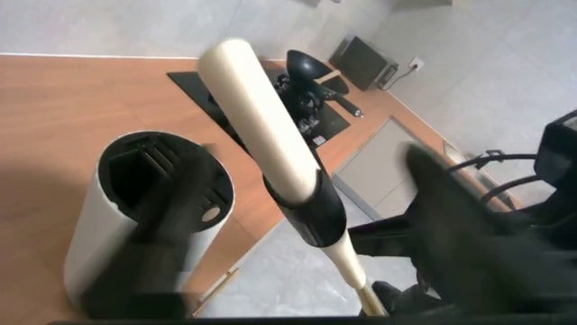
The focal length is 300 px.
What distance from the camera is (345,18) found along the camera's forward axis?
150.8 cm

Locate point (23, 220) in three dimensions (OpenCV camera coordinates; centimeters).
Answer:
(-34.5, 7.1, 37.7)

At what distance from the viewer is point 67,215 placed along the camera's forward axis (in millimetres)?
412

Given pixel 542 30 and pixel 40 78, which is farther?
pixel 542 30

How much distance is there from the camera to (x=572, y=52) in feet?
5.045

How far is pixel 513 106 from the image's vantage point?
1.763 meters

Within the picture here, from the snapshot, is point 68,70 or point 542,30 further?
point 542,30

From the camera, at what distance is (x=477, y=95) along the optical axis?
1.827 metres

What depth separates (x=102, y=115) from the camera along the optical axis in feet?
1.919

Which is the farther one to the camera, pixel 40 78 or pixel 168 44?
pixel 168 44

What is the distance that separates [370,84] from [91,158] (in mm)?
1620

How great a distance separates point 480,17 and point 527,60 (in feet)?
1.186

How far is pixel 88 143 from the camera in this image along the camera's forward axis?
0.517 meters

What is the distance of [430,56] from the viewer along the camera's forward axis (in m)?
1.873

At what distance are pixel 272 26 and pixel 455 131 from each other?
1.481 metres

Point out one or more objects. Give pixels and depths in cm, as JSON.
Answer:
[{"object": "white cylindrical holder", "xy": [90, 226], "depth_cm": 28.7}]

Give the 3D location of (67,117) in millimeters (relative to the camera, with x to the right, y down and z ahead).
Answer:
(-404, -89, 530)

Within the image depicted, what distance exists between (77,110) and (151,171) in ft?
1.213
